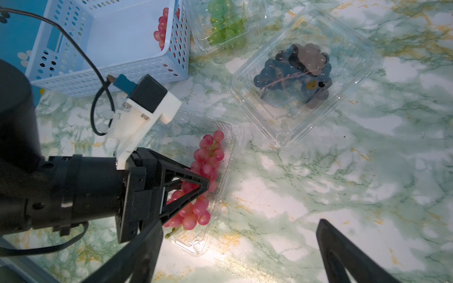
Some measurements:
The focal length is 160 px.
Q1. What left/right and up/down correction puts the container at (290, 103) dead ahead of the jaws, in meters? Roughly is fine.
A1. Right: 0.09 m, up: 0.02 m

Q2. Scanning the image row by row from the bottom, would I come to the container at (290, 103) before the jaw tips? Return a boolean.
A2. False

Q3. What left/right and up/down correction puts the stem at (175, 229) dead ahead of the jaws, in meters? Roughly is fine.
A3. Left: 0.10 m, down: 0.15 m

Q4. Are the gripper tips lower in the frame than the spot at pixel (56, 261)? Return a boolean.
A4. False

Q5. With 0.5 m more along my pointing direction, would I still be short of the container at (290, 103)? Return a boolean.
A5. False

